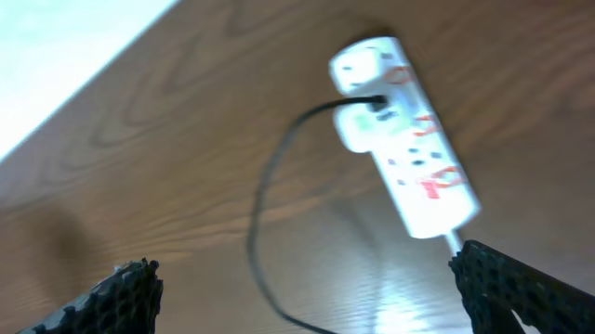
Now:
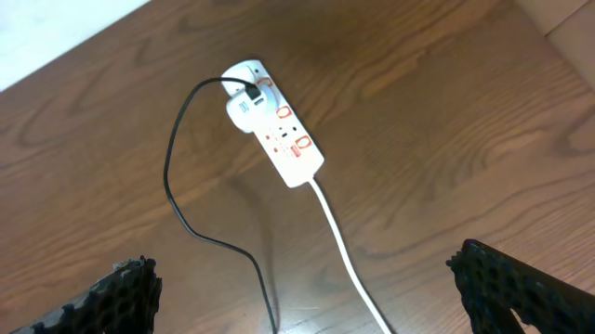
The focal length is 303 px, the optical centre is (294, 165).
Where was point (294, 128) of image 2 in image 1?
[434, 154]
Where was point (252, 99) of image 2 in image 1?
[374, 112]
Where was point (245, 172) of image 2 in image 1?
[355, 196]
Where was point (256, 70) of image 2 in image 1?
[386, 56]
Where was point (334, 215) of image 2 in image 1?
hidden
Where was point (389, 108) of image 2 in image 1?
out of view
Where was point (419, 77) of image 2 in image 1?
out of view
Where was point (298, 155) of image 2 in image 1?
[435, 197]
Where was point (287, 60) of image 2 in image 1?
[439, 35]
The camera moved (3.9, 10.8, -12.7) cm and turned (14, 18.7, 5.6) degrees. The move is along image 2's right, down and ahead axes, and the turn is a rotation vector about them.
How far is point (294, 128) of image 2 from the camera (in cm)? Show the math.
Match in image 1: (434, 154)
Lens distortion: small
Without the rotation = (434, 154) rotated by (-14, -18.7, -5.6) degrees = (329, 219)
Parallax in y = 219 − 128 = 91 px
Pixels from centre = 219 − 165 = 54 px
Depth = (focal length × move down − pixels from centre × move ahead) / parallax = (303 × 10.8 − 54 × (-12.7)) / 91 = (3272.4 − (-685.8)) / 91 = 3958.2 / 91 = 43.5 cm
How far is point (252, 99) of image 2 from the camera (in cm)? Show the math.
Match in image 1: (374, 112)
Lens distortion: small
Without the rotation = (374, 112) rotated by (-14, -18.7, -5.6) degrees = (271, 185)
Parallax in y = 185 − 99 = 86 px
Pixels from centre = 185 − 165 = 20 px
Depth = (focal length × move down − pixels from centre × move ahead) / parallax = (303 × 10.8 − 20 × (-12.7)) / 86 = (3272.4 − (-254)) / 86 = 3526.4 / 86 = 41.0 cm
